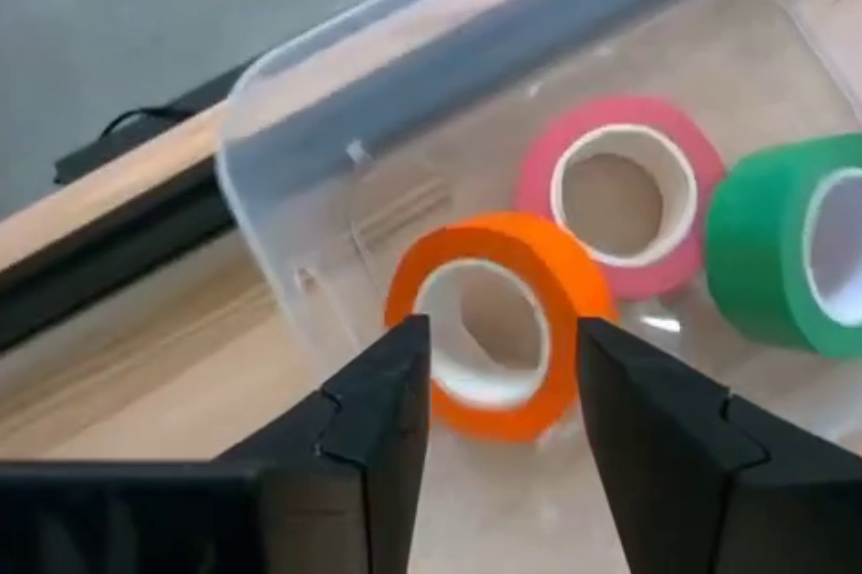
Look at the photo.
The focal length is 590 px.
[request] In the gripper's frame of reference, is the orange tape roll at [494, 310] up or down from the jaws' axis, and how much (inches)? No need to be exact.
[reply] Down by 1in.
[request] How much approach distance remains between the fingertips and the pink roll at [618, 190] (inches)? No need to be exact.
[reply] About 3in.
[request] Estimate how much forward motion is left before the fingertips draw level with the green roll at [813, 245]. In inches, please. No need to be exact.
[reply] About 2in.
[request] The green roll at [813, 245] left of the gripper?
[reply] No.
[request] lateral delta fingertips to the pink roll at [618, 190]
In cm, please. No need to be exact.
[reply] Right by 4cm.
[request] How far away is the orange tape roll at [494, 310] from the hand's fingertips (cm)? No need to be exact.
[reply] About 7cm.
